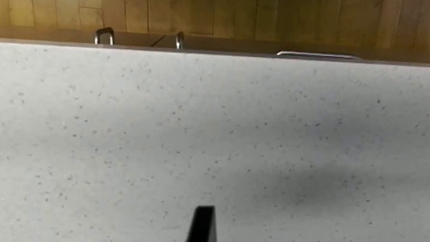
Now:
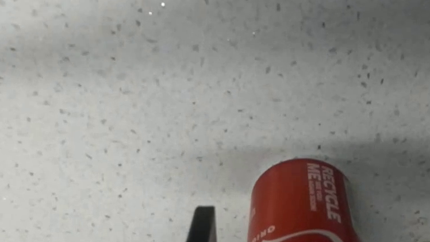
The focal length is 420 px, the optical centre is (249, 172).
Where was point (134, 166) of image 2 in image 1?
out of view
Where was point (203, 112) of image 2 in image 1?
out of view
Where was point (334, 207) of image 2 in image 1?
out of view
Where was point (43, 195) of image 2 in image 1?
out of view
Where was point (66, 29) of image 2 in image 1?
out of view
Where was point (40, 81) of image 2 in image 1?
out of view
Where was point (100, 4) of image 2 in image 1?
out of view
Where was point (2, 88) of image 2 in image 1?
out of view
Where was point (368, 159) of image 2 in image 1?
out of view
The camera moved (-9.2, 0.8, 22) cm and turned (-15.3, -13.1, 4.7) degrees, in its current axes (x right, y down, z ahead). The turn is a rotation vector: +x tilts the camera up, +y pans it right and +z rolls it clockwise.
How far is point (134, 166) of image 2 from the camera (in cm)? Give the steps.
In image 1: out of view, so can't triangulate
Estimated depth ≈ 23.5 cm
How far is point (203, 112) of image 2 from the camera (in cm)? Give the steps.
In image 1: out of view, so can't triangulate
Estimated depth ≈ 21.3 cm
